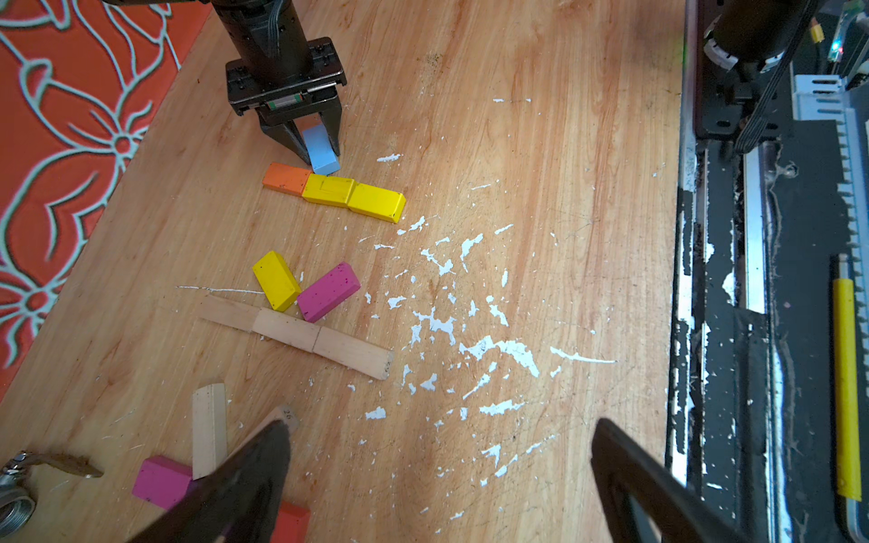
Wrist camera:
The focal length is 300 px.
Input: Which way, up or down in the image, would the magenta block seen at column 336, row 285 have to slide to end up at the light blue block seen at column 324, row 161?
Output: Up.
Input: Does the yellow block seen at column 282, row 289 have a width below 7 cm?
Output: Yes.
Input: What is the camera-frame offset (left/right, up/down, forward/back) of the yellow block seen at column 282, row 289 relative to the magenta block seen at column 336, row 285? (Unit: centimeters)
Output: 6.2 cm to the left, then 0.5 cm down, then 1.3 cm forward.
